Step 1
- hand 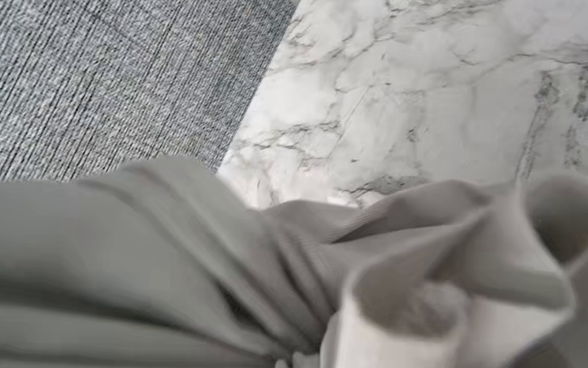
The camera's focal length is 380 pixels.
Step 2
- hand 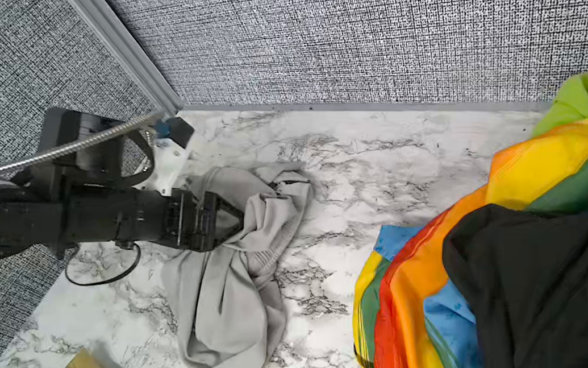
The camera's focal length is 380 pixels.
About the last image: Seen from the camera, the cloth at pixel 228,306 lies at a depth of 0.484 meters.
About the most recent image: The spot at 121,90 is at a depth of 0.873 meters.
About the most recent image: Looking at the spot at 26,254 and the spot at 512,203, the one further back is the spot at 26,254.
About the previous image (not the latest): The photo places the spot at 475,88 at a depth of 0.284 meters.
